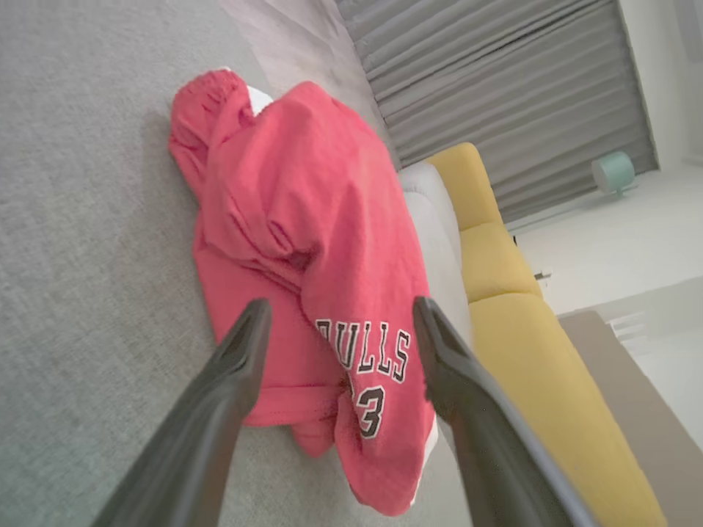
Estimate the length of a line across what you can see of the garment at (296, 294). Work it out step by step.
Physical size ≈ 10.6 cm
Edge pixels: (209, 315), (424, 265)
Size in pixels = √((424 − 209)² + (315 − 265)²) = 221 px
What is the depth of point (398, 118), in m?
3.354
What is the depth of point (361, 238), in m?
0.143
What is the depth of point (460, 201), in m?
2.673
